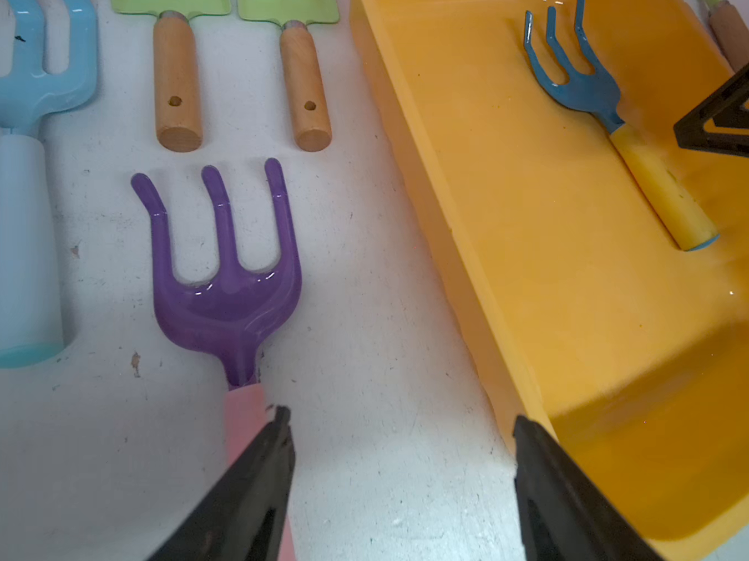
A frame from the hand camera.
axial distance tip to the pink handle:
5.5 cm
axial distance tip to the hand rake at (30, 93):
14.6 cm
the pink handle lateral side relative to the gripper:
Left
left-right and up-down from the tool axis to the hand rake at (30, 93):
Left 19.6 cm, then up 6.1 cm
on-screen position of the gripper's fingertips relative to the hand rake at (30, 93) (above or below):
Below
